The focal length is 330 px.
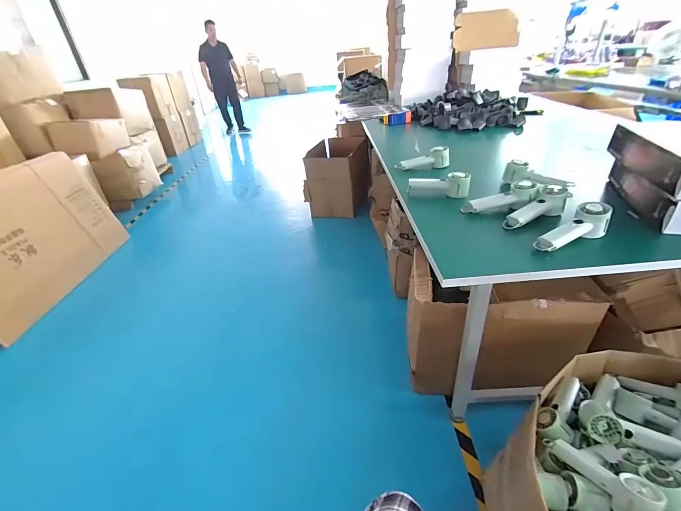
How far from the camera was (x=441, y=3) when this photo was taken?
194.2 centimetres

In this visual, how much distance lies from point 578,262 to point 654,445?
417mm

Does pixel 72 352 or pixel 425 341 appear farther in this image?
pixel 72 352

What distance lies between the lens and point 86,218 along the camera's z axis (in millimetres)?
2044

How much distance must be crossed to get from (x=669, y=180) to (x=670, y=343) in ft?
2.25

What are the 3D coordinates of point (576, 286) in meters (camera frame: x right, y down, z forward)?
(0.689, 0.091, 0.960)

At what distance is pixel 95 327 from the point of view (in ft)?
6.65

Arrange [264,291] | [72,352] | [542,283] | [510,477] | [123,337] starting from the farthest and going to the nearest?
[264,291] > [123,337] > [72,352] > [542,283] > [510,477]

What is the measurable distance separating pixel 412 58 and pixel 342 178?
855 millimetres

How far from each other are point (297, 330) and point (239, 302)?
0.52m

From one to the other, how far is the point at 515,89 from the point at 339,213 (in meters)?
1.34

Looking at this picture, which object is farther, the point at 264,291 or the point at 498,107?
the point at 264,291

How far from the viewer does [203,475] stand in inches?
85.27

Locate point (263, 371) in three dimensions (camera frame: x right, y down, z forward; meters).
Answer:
(-0.609, 0.911, 2.593)

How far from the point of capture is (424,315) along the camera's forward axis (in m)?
1.02

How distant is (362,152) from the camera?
222.3 centimetres

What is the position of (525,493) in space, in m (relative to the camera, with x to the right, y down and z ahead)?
(0.365, 0.471, 0.650)

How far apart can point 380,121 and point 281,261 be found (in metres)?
1.31

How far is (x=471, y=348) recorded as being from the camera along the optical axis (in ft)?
3.19

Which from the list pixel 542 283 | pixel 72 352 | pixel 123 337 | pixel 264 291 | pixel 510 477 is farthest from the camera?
pixel 264 291

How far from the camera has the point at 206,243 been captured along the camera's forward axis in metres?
2.72

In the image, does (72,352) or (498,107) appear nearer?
(498,107)

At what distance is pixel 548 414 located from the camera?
0.77 m
